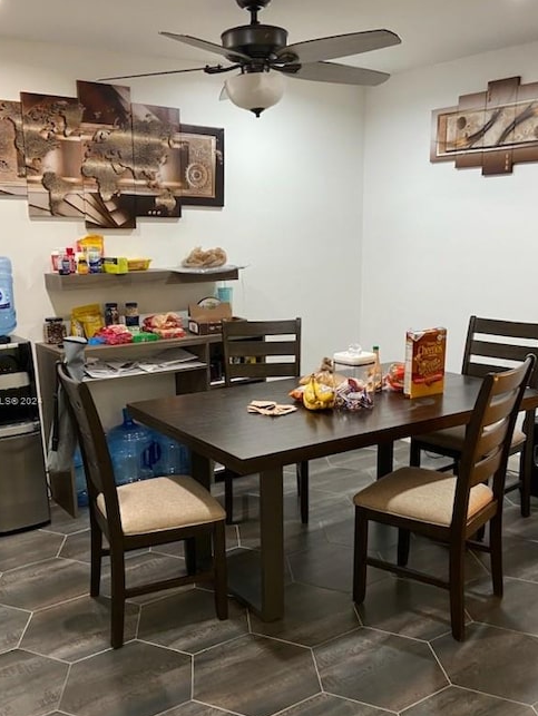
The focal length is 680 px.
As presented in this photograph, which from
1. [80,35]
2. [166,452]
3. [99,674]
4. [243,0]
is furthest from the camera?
[166,452]

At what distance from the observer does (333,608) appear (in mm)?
2688

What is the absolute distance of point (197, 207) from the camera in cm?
422

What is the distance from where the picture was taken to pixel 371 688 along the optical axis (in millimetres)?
2202

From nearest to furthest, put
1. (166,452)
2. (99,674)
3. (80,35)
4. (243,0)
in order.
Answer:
(99,674)
(243,0)
(80,35)
(166,452)

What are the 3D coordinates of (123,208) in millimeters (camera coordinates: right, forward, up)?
(-835, 3913, 849)

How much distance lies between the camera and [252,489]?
4046 millimetres

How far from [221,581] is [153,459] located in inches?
64.6

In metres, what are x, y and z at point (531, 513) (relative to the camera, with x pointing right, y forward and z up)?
(1.41, 3.62, -0.84)

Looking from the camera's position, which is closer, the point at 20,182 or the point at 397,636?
the point at 397,636

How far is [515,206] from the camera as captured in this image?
13.3 feet

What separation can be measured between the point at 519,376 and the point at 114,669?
1771mm

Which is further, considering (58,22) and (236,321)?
(236,321)

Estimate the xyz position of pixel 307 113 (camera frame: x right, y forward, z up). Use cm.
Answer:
(26, 461, 162)

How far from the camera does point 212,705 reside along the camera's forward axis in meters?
2.13

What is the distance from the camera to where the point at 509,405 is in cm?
246

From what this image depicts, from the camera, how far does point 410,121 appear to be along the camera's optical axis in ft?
15.1

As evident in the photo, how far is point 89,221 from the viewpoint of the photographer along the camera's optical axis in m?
3.82

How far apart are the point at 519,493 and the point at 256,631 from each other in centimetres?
198

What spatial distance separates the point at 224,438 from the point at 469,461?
33.9 inches

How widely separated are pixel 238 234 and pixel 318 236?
66 centimetres

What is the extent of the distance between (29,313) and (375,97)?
110 inches

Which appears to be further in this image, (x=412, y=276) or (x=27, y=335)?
(x=412, y=276)
